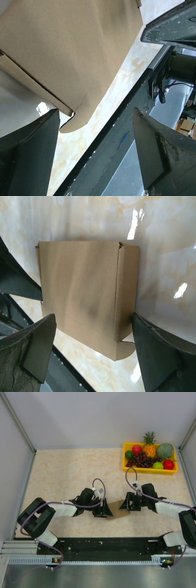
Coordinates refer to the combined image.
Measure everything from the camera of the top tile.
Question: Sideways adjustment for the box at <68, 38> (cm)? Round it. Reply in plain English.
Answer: 2 centimeters to the left, roughly.

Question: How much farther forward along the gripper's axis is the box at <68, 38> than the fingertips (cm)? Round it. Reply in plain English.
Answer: 3 centimeters from the fingertips.

